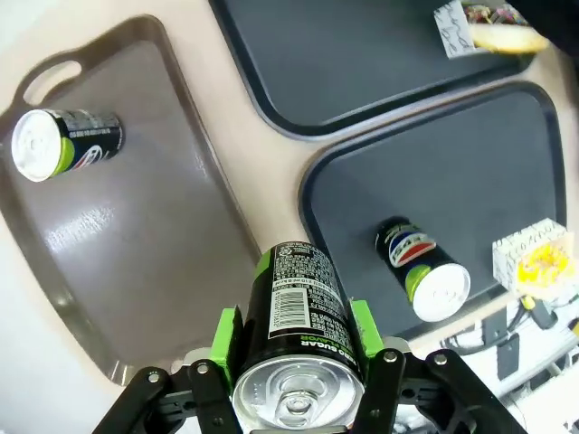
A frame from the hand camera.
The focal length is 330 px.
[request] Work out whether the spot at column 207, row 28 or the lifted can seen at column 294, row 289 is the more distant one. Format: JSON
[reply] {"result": "spot at column 207, row 28"}
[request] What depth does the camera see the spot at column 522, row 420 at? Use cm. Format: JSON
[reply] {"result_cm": 62.3}
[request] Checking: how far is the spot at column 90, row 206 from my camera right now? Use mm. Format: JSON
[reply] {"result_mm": 317}
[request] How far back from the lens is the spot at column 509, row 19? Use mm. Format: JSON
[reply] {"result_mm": 191}
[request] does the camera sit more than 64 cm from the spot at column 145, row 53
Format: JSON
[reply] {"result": false}
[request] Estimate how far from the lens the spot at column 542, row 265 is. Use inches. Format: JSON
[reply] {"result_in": 11.8}
